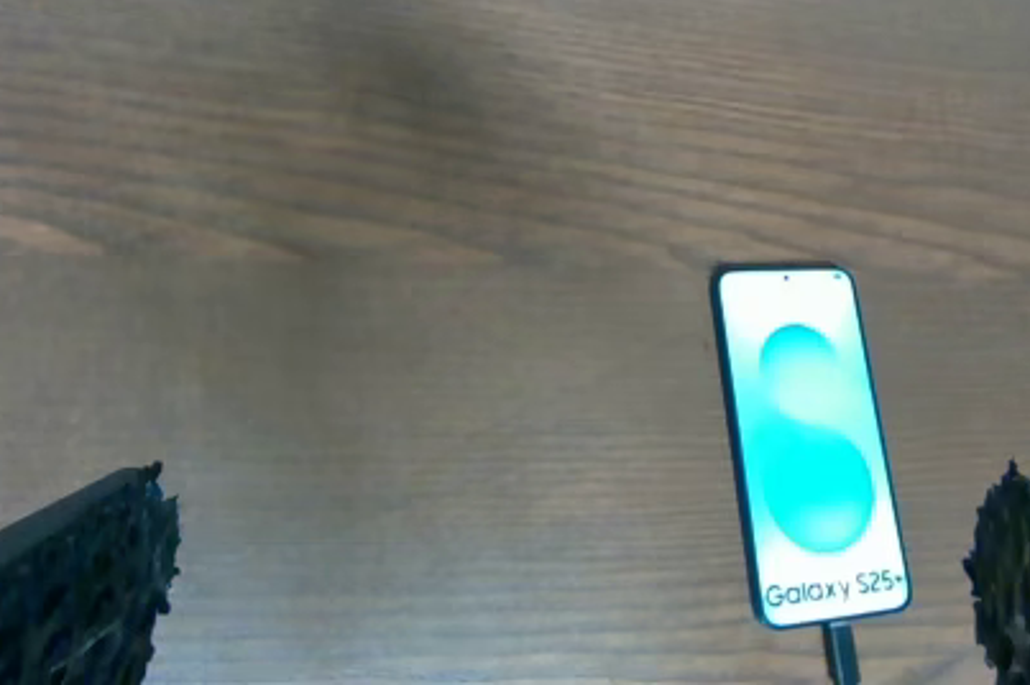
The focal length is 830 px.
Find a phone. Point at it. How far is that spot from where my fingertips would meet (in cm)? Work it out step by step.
Where the fingertips would meet: pixel (573, 520), depth ~ 9.5 cm
Phone: pixel (826, 568), depth ~ 35.9 cm
Ahead = object depth - fingertip depth = 35.9 - 9.5 = 26.4 cm
Right of the fingertips ~ 10.7 cm
Down from the fingertips ~ 11.5 cm
Straight-line distance = sqrt(ahead**2 + right**2 + down**2) = sqrt(26.4**2 + 10.7**2 + 11.5**2) = 30.7 cm
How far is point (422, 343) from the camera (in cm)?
34.8
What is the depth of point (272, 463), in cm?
31.6
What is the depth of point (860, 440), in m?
0.383
